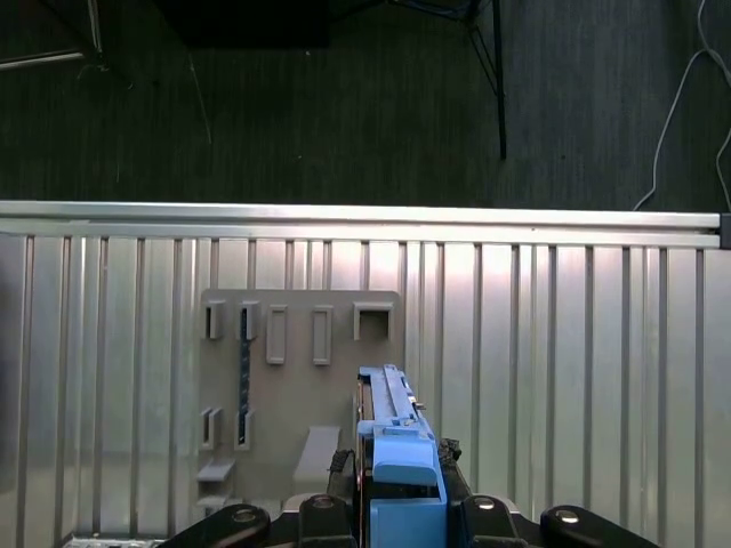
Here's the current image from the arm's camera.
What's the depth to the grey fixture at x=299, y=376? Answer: It's 46.3 centimeters away.
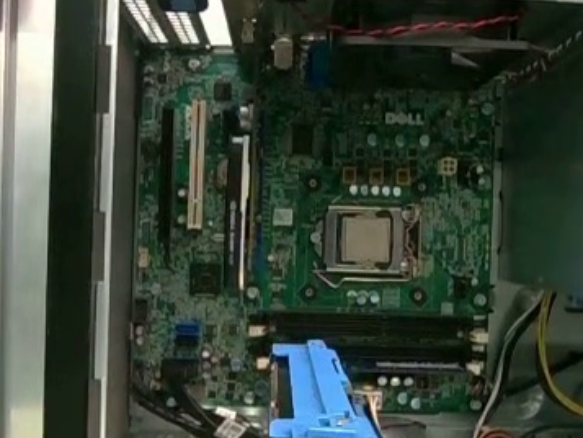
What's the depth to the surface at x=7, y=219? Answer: It's 45.5 centimeters away.
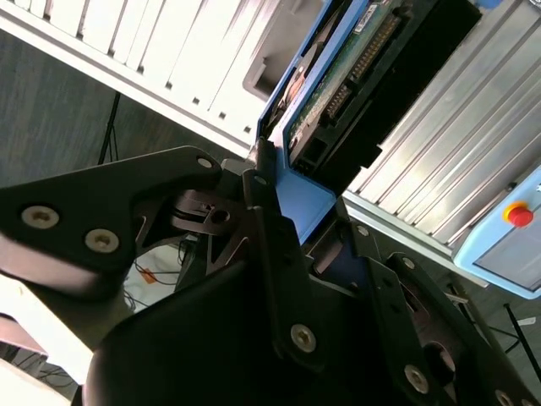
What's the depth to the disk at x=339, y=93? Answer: It's 11.9 centimeters away.
